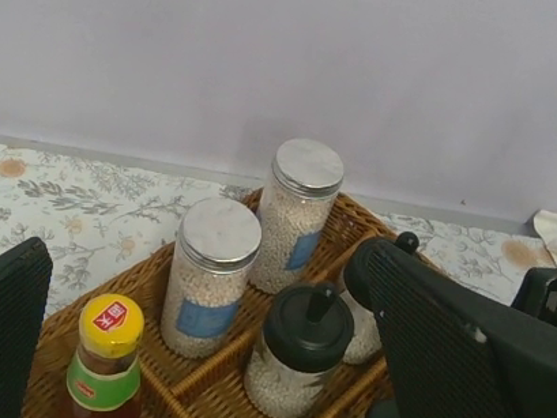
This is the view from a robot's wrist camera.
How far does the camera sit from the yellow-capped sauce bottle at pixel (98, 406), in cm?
~32.2 centimetres
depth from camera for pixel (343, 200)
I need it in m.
~0.596 metres
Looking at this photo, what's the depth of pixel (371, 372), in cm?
~47.4 centimetres
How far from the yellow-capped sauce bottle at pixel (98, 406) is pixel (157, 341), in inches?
~7.3 inches
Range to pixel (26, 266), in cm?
~12.7 centimetres
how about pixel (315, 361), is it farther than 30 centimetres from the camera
Yes
